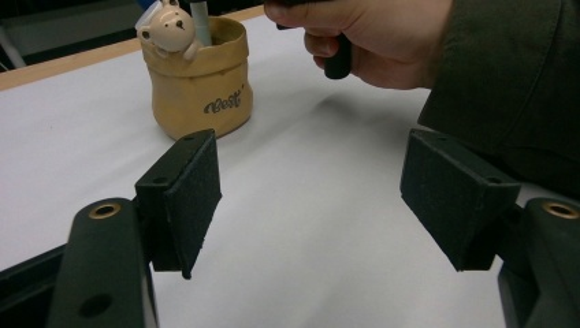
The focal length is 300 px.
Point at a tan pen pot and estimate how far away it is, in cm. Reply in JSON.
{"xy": [201, 89], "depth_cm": 21.7}
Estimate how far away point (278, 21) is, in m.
0.205
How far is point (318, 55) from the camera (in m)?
0.249
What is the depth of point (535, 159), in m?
0.204
